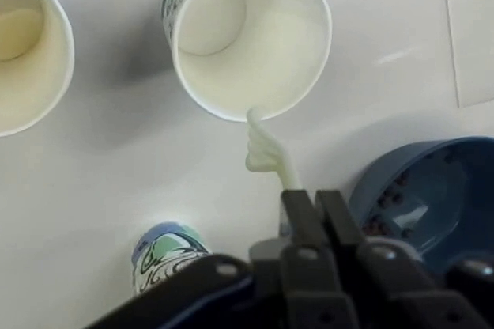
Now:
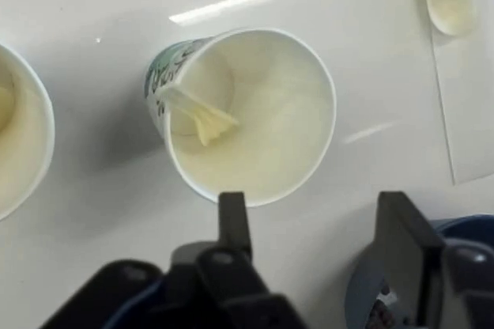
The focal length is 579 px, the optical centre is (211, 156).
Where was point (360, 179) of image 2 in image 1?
[368, 100]
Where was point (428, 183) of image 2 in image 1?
[433, 105]
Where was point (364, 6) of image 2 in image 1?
out of view
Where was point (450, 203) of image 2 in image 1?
[452, 125]
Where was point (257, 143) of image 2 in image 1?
[262, 64]
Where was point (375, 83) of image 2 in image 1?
[384, 7]
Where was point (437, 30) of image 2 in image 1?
out of view
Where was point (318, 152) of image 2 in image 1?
[313, 73]
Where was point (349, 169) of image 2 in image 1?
[355, 90]
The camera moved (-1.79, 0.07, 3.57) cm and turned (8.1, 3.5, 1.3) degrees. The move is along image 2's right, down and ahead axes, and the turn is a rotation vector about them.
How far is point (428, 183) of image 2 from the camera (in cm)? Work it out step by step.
Match in image 1: (433, 105)
Lens distortion: small
Without the rotation = (433, 105) rotated by (-8.1, -3.5, -1.3) degrees = (392, 183)
Disparity in x = 392 − 428 = -36 px
Pixels from centre = 392 − 211 = 181 px
Depth = (focal length × move right − pixels from centre × move ahead) ÷ disparity = (579 × (-1.79) − 181 × 3.57) ÷ (-36) = (-1036.41 − 646.17) ÷ (-36) = -1682.58 ÷ (-36) = 46.7 cm
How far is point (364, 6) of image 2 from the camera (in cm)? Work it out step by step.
Match in image 1: out of view, so can't triangulate
Estimated depth ≈ 40.4 cm
